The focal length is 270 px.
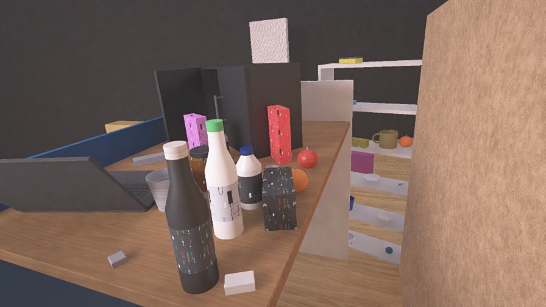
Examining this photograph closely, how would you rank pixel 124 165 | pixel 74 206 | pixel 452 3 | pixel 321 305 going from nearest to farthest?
1. pixel 74 206
2. pixel 452 3
3. pixel 124 165
4. pixel 321 305

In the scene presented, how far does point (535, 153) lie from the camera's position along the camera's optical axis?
0.306 meters

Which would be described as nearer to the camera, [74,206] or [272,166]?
[74,206]

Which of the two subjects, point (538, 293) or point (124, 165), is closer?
point (538, 293)

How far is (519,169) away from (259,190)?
45.2cm

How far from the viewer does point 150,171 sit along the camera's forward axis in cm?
87.8

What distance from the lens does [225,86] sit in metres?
1.005

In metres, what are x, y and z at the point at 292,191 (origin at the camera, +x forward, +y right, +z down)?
(0.536, 0.039, 0.074)

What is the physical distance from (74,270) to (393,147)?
1421mm

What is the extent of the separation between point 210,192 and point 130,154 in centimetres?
71.8

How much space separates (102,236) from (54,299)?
49.4 centimetres

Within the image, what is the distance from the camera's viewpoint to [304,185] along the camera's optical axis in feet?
2.250

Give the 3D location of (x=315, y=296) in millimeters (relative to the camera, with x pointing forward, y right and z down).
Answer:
(1431, 221, 747)

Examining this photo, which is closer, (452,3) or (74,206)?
(74,206)

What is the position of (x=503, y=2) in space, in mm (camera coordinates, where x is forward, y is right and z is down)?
(414, 347, -227)

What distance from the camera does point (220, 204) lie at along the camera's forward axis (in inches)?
20.27

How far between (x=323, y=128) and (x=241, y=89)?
52.6cm

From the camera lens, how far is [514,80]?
1.203ft

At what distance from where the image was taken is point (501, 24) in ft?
1.371

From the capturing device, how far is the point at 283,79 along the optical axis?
92.6 cm

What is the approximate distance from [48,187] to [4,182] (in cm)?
8.4

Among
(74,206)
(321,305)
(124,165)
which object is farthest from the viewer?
(321,305)

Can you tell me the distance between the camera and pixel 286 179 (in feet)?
1.938
